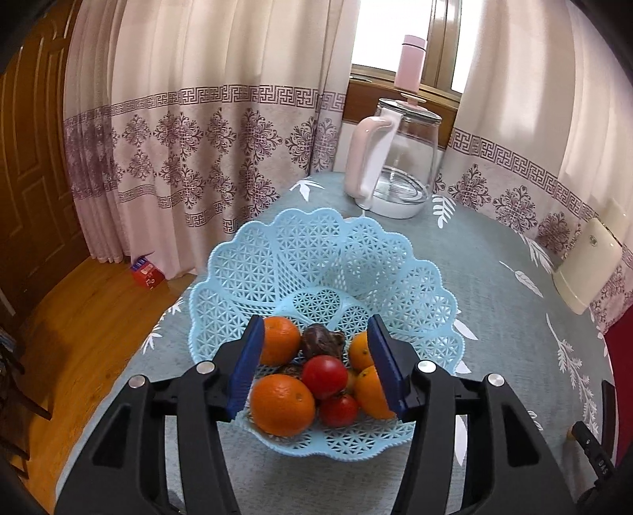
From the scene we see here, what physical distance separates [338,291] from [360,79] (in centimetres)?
59.1

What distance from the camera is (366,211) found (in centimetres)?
40.7

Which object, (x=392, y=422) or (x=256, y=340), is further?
(x=392, y=422)

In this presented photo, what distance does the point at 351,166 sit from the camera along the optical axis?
32.9 cm

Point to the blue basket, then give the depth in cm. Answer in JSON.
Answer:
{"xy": [277, 253], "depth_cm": 23.6}

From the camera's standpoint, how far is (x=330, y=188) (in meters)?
0.434

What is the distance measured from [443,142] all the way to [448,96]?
0.174 meters

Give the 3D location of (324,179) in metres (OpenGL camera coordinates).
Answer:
(0.021, 0.159, -0.467)

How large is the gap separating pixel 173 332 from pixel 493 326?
35.7 centimetres

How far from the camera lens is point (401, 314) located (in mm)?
224

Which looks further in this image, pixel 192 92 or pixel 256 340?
pixel 192 92

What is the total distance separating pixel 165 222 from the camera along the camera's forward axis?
0.871m

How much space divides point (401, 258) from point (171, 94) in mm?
870

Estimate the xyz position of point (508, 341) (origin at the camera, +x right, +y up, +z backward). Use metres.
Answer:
(0.246, -0.104, -0.222)

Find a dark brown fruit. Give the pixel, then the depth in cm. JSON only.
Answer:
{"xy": [321, 344], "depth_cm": 16.4}

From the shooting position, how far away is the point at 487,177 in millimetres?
470

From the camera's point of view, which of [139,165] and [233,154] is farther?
[139,165]

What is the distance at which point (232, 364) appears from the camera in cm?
7.8

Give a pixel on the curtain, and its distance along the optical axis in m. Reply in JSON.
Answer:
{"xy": [197, 118], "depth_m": 0.540}

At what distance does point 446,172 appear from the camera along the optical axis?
47.9cm
